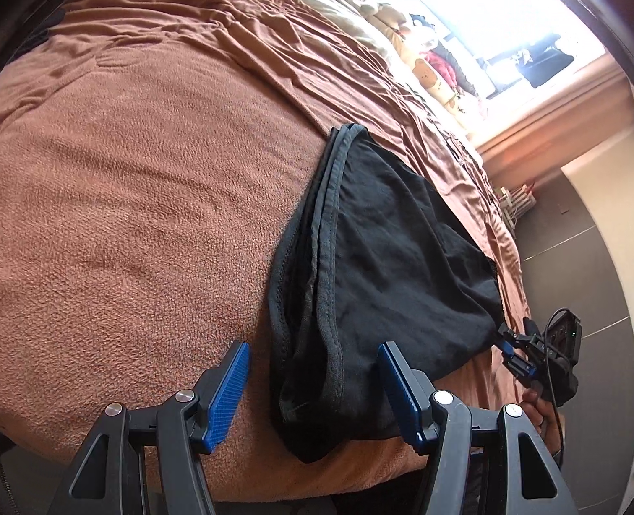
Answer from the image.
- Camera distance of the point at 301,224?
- That's 16.6 centimetres.
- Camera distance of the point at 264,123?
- That's 20.5 centimetres.
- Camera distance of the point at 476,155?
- That's 102.0 centimetres.
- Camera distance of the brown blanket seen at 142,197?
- That's 11.3 centimetres.
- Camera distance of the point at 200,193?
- That's 13.8 centimetres.
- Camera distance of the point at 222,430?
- That's 6.6 centimetres.
